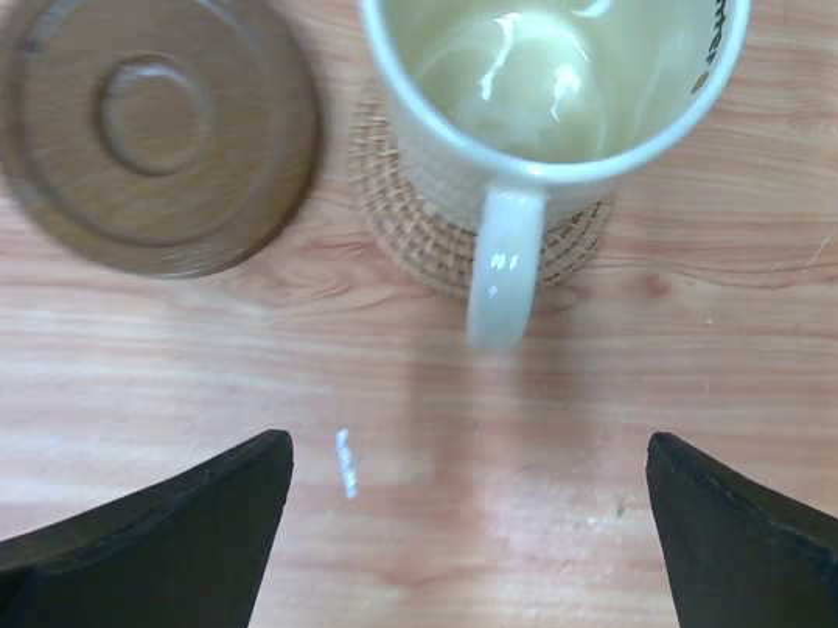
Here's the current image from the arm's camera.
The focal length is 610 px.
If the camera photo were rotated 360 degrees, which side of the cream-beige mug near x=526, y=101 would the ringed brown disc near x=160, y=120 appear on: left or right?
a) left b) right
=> a) left
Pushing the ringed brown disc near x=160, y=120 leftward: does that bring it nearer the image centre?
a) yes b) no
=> b) no
